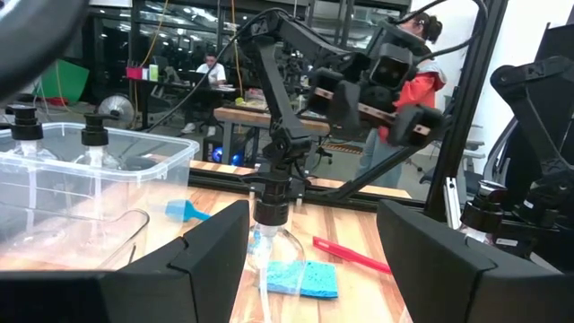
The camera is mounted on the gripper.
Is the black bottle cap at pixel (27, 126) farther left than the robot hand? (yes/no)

yes

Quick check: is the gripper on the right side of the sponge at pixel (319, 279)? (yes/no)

no

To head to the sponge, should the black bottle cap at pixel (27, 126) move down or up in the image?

down

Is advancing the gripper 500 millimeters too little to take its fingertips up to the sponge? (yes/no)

no

